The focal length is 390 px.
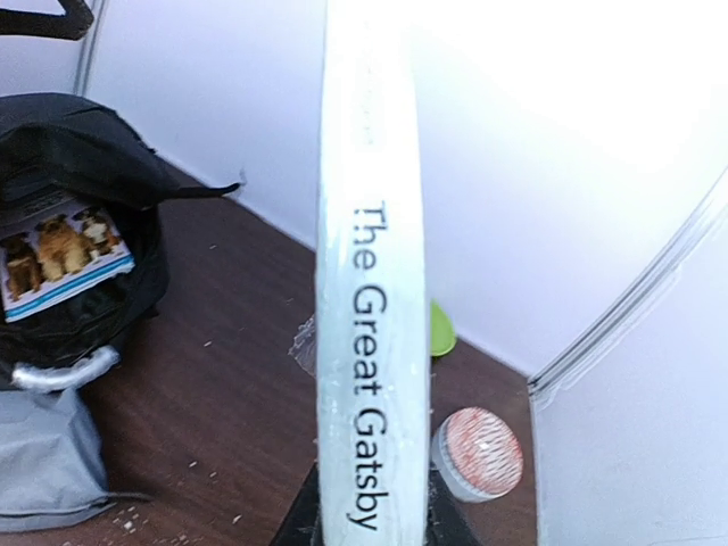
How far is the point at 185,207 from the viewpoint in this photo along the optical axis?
583 mm

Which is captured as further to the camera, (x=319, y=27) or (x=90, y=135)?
(x=319, y=27)

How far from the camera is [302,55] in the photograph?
1.802ft

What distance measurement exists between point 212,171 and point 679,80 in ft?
2.754

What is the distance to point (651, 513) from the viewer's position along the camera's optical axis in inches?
13.23

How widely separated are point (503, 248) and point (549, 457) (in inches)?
15.49

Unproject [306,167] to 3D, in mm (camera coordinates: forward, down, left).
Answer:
(640, -176, 108)

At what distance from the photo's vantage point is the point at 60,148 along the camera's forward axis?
0.679 ft

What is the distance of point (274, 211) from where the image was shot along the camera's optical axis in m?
0.688

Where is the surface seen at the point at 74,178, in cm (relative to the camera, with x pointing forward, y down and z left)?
(21.7, -6.7, 21.3)

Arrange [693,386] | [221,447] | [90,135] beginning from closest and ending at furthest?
[90,135]
[221,447]
[693,386]

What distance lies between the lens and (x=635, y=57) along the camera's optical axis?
42.8 cm

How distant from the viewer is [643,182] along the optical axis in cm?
51.5

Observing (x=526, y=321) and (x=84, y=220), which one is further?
(x=526, y=321)

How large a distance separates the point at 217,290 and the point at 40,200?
285 millimetres

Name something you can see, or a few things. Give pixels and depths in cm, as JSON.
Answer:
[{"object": "red-topped bowl", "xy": [478, 454], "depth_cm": 41.2}]

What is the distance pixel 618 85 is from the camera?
18.04 inches

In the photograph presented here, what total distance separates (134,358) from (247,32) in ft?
1.752
